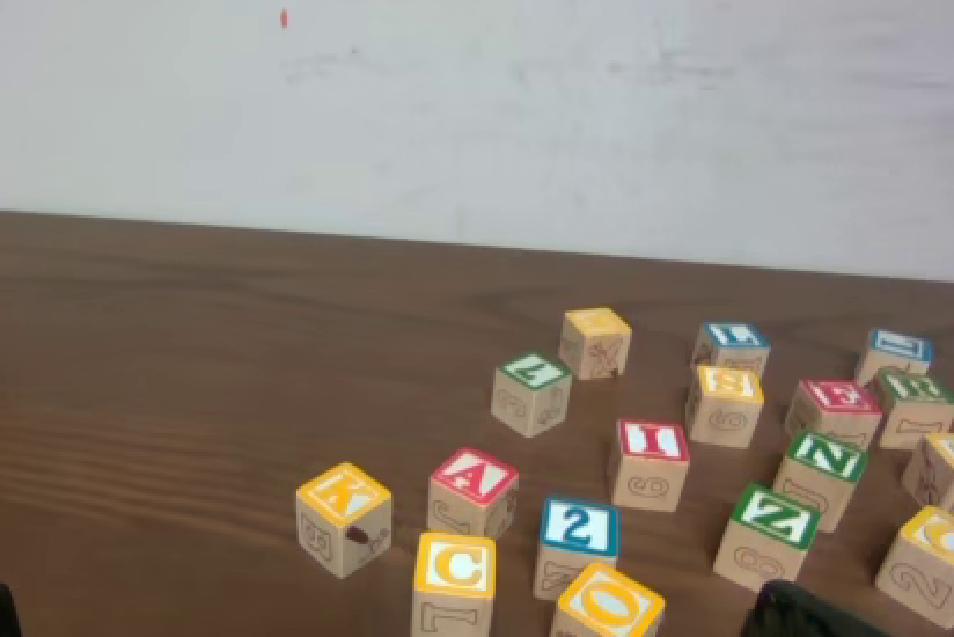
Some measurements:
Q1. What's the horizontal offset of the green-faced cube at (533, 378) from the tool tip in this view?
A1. It comes to 8.2 cm to the right.

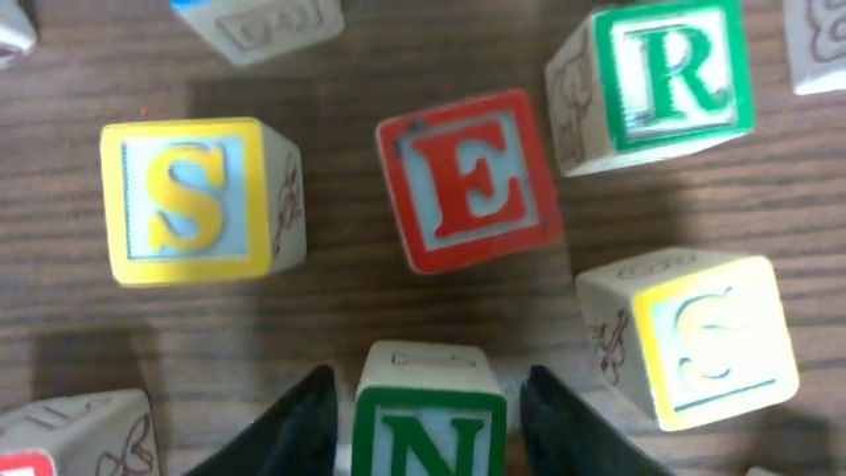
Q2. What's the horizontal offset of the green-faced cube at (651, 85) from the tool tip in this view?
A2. It comes to 4.5 cm to the right.

